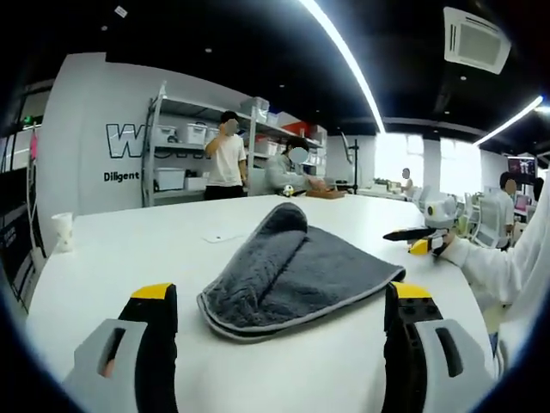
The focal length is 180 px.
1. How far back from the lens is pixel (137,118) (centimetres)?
173 centimetres
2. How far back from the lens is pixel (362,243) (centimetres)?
44 centimetres
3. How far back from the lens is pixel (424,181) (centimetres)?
437 centimetres
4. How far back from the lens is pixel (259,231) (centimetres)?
36 centimetres
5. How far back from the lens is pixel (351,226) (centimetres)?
62 centimetres
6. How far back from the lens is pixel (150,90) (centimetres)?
175 centimetres
